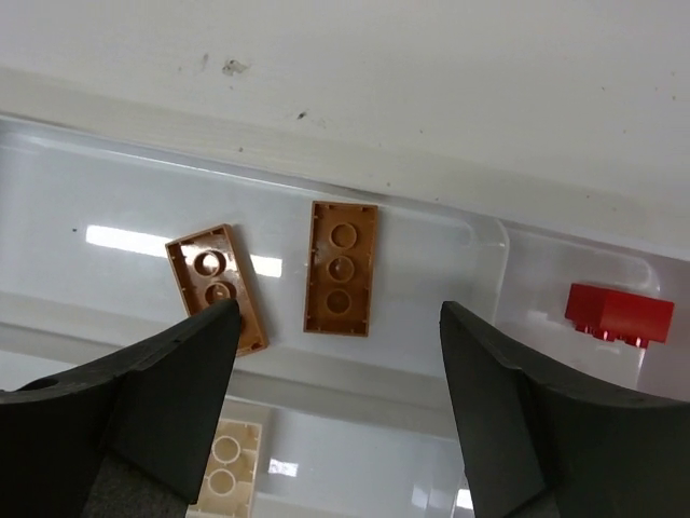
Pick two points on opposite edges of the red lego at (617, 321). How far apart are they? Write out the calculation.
Physical size ≈ 2.3 cm
Opposite edges: (613, 341), (623, 292)
Size in the image = √((623 − 613)² + (341 − 292)²) = 50 px
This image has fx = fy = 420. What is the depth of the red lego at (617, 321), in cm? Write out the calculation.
Depth = focal length × physical size / size in the image = 420 × 2.3 / 50 = 19.3 cm
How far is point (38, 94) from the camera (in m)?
0.22
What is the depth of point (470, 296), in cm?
21.6
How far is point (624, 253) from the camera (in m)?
0.22
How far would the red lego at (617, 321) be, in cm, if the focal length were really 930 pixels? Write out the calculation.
Depth = focal length × physical size / size in the image = 930 × 2.3 / 50 = 42.8 cm
